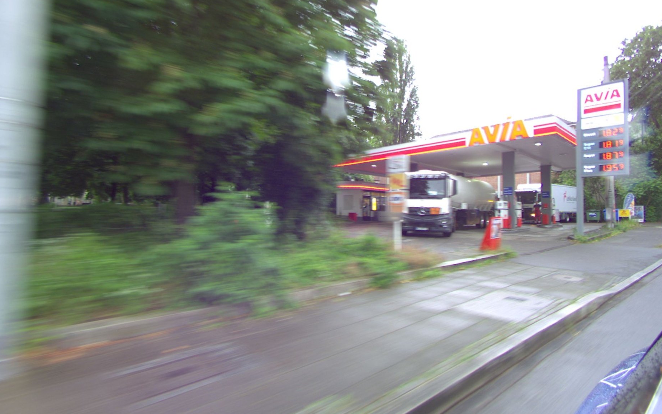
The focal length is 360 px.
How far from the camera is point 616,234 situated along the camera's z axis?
19.1m

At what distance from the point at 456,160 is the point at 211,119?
24.1 metres

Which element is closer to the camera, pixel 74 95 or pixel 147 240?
pixel 74 95

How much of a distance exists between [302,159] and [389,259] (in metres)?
2.70

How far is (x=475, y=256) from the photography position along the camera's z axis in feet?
29.5

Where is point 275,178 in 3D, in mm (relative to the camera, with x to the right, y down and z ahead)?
(-1493, -753, 9591)

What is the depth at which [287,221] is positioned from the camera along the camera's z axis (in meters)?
9.86

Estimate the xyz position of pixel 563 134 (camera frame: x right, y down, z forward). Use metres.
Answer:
(11.39, -3.42, 17.54)

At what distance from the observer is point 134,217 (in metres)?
10.2

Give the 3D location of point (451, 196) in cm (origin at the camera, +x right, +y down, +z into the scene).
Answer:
(580, -47, 1721)

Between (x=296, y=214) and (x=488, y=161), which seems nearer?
(x=296, y=214)

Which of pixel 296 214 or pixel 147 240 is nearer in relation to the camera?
pixel 147 240

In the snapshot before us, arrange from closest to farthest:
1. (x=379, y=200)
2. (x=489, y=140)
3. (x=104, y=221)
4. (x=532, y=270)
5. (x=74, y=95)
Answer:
(x=74, y=95)
(x=532, y=270)
(x=104, y=221)
(x=489, y=140)
(x=379, y=200)

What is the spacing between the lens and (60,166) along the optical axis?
2837 cm

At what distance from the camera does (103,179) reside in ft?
19.3

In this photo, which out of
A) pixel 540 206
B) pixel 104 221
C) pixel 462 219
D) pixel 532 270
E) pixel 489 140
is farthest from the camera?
pixel 540 206

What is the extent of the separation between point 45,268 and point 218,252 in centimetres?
184

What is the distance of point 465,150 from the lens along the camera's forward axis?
73.5 feet

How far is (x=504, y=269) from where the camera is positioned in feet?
26.3

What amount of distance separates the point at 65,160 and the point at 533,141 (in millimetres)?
31583

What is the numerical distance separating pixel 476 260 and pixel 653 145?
39.2 metres

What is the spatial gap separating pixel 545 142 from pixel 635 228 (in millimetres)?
8795

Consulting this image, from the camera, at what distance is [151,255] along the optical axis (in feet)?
14.0
